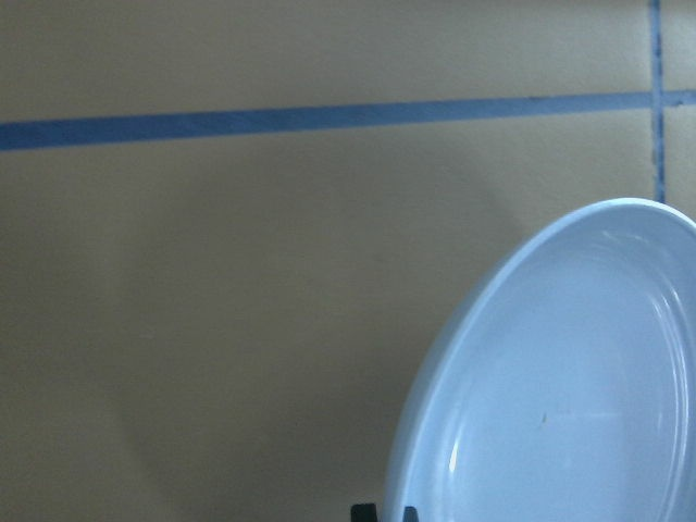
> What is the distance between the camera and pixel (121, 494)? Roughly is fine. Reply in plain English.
I'd estimate 20 centimetres.
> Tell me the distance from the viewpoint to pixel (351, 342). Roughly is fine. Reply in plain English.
It's roughly 23 centimetres from the lens.
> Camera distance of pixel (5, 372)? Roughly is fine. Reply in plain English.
It's about 18 centimetres away.
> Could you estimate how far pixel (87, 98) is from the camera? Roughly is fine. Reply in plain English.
18 centimetres from the camera.
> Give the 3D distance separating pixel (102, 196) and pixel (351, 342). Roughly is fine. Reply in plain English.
roughly 12 centimetres
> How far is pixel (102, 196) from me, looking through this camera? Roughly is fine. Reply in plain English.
19 centimetres, roughly.
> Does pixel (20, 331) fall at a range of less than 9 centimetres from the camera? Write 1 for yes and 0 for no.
0
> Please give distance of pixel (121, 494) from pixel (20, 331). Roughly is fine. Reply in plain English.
They're about 7 centimetres apart.
